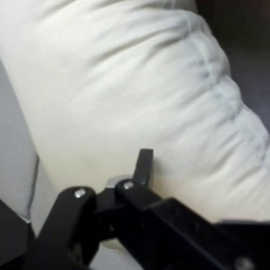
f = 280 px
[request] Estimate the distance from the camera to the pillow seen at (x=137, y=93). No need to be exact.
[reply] 0.17 metres
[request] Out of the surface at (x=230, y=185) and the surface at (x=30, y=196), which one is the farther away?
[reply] the surface at (x=30, y=196)
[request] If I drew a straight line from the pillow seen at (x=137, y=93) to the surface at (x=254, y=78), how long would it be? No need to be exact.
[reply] 0.16 metres
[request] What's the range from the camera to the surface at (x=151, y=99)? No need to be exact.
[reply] 0.17 metres
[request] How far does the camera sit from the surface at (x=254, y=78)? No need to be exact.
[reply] 0.27 metres
